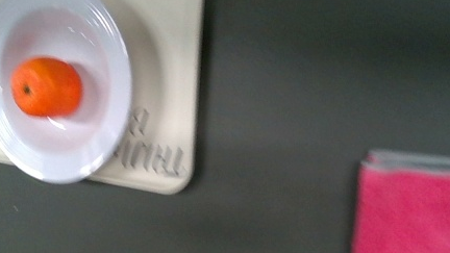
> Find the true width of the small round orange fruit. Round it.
about 7 cm
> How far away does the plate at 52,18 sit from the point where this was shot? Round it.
about 47 cm
